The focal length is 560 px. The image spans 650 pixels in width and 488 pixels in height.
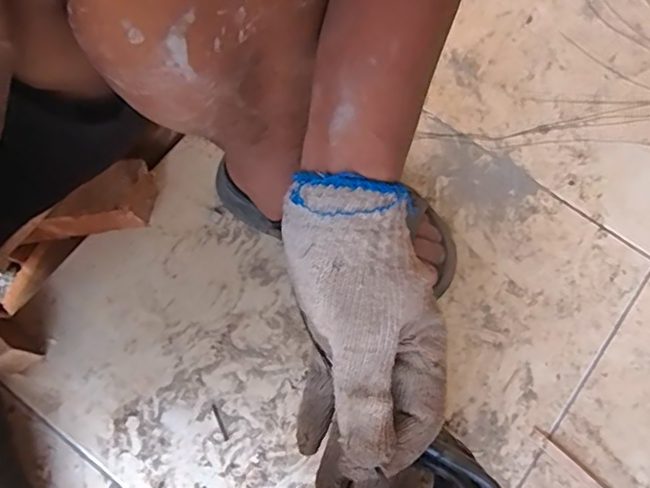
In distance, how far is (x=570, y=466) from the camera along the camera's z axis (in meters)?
0.500

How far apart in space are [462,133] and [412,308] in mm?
423

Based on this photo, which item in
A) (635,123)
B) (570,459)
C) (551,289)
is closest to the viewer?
(570,459)

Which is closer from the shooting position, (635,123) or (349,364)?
(349,364)

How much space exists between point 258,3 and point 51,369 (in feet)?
1.523

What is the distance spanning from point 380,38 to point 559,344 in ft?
1.344

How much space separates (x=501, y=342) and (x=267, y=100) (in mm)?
357

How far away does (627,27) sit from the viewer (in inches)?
25.97

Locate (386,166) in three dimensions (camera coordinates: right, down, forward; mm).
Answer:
(29, -36, 260)

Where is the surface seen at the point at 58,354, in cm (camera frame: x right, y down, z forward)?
(-26.2, 11.0, 56.8)

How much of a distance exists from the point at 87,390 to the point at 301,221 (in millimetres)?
392

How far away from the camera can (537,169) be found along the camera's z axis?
61.2 cm

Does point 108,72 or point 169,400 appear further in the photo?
point 169,400

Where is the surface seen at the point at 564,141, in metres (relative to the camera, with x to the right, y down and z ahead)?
(0.271, -0.115, 0.616)

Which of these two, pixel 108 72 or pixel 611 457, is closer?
pixel 108 72

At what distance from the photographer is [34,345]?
56.3 centimetres

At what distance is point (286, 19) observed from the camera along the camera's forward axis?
0.255 meters

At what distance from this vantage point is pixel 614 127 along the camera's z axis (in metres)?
0.618

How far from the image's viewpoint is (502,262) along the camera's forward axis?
22.70 inches

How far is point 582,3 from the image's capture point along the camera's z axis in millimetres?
683

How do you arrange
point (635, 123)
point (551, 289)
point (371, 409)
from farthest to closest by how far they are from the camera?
1. point (635, 123)
2. point (551, 289)
3. point (371, 409)

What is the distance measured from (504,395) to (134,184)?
42.0 centimetres

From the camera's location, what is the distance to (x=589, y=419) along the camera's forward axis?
20.34 inches
